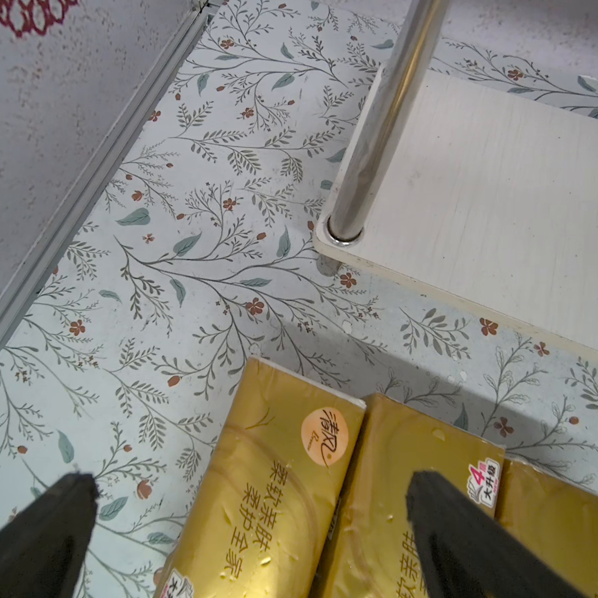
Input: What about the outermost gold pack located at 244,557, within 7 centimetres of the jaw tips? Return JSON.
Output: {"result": false}
